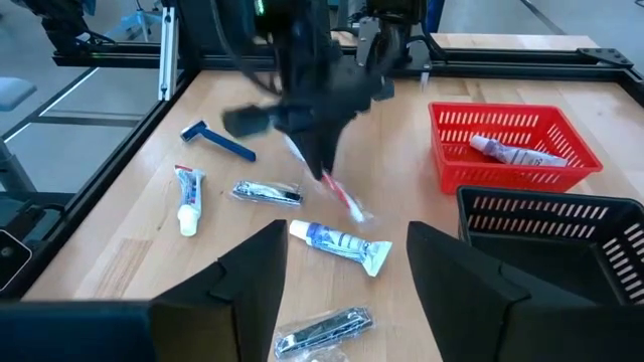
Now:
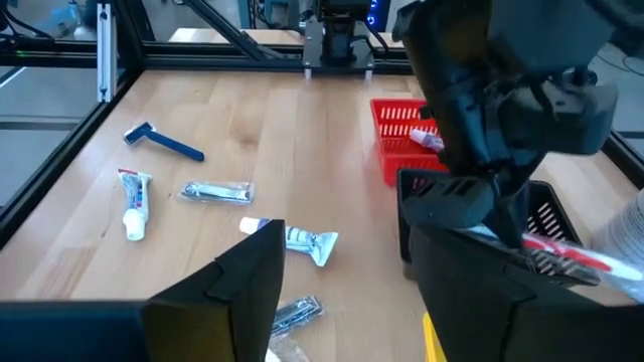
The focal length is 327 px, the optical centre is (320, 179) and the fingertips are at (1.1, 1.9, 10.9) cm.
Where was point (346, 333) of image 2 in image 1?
[398, 350]
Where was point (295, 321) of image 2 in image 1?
[344, 333]
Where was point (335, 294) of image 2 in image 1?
[387, 307]
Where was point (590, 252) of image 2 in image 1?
out of view
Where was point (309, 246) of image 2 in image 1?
[360, 254]
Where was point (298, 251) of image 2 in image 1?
[347, 259]
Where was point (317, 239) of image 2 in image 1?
[369, 248]
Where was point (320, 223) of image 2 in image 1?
[373, 231]
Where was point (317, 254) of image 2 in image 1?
[369, 264]
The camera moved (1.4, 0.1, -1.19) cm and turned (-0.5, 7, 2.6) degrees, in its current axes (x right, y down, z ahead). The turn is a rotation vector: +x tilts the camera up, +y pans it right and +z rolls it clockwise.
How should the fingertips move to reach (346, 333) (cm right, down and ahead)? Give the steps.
Match in image 1: (398, 350)
Lens distortion: small
Without the rotation = (398, 350) rotated by (0.5, -7, -2.6) degrees = (364, 340)
Disparity in x = 364 − 346 = 18 px
Pixels from centre = 364 − 320 = 44 px
Depth = (focal length × move right − pixels from centre × move ahead) / disparity = (327 × 1.4 − 44 × (-1.19)) / 18 = (457.8 − (-52.36)) / 18 = 510.16 / 18 = 28.3 cm
Right of the camera = (x − centre x) × depth / focal length = (346 − 320) × 28.3 / 327 = 2.3 cm
Down from the camera = (y − centre y) × depth / focal length = (333 − 179) × 28.3 / 327 = 13.3 cm
From the fingertips = (right, down, depth) − fingertips = (2.3, 13.3, 28.3) − (1.1, 1.9, 10.9) = (1.2, 11.4, 17.4) cm
If I closed now, would that point be between the fingertips? no
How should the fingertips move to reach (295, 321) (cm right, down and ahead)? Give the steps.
Match in image 1: (344, 333)
Lens distortion: small
Without the rotation = (344, 333) rotated by (0.5, -7, -2.6) degrees = (311, 329)
Disparity in x = 311 − 295 = 16 px
Pixels from centre = 311 − 320 = -9 px
Depth = (focal length × move right − pixels from centre × move ahead) / disparity = (327 × 1.4 − (-9) × (-1.19)) / 16 = (457.8 − 10.71) / 16 = 447.09 / 16 = 27.9 cm
Right of the camera = (x − centre x) × depth / focal length = (295 − 320) × 27.9 / 327 = -2.1 cm
Down from the camera = (y − centre y) × depth / focal length = (321 − 179) × 27.9 / 327 = 12.1 cm
From the fingertips = (right, down, depth) − fingertips = (-2.1, 12.1, 27.9) − (1.1, 1.9, 10.9) = (-3.2, 10.2, 17.0) cm
If I closed now, would that point be between the fingertips? no
